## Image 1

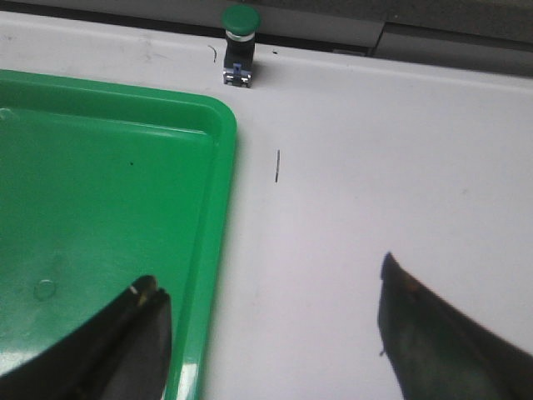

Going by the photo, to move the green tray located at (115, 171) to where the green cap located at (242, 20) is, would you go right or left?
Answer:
right
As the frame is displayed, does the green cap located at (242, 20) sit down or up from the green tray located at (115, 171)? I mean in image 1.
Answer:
up
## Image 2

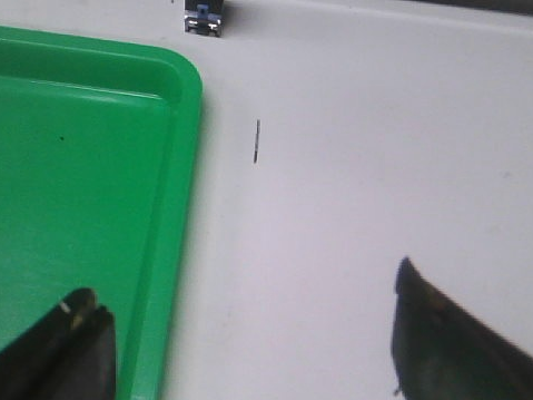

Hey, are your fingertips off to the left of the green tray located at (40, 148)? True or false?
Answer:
false
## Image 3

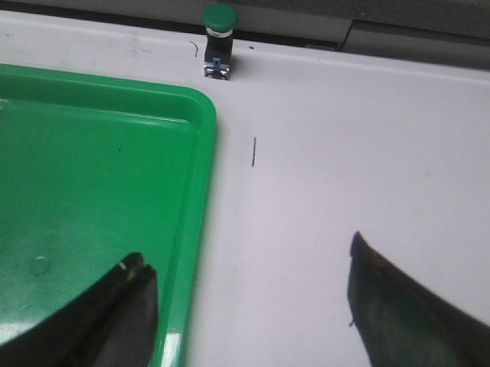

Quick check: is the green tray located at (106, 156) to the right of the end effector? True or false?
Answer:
false
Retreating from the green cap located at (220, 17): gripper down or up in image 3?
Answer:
down
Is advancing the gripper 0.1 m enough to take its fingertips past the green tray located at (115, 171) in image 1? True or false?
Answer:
false
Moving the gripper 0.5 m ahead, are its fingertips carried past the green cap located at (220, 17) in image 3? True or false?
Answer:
true
